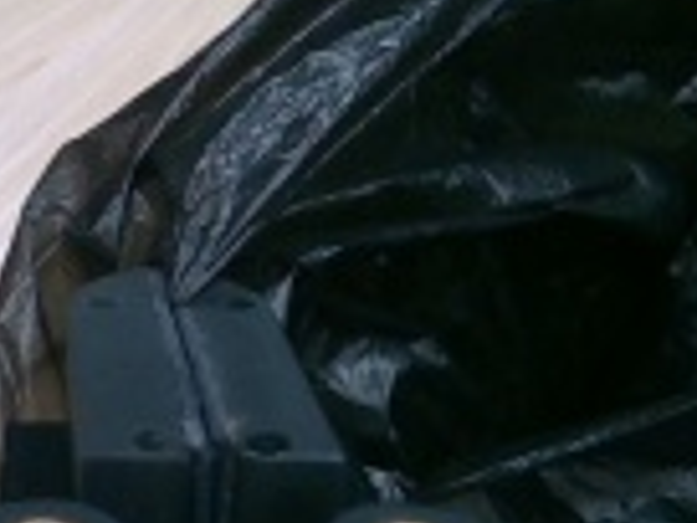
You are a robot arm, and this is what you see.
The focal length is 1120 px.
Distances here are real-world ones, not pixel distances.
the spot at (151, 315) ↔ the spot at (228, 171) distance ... 39 millimetres
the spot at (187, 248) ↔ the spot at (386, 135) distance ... 34 millimetres
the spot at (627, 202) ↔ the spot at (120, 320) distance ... 89 millimetres
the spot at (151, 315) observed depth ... 105 millimetres
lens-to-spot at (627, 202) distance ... 168 millimetres
